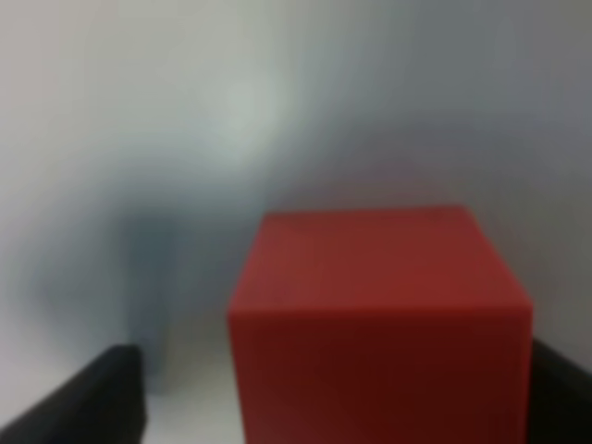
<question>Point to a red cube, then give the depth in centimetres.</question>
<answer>[380, 324], 8.5cm</answer>
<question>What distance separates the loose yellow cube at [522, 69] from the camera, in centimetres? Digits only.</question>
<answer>Not in frame</answer>
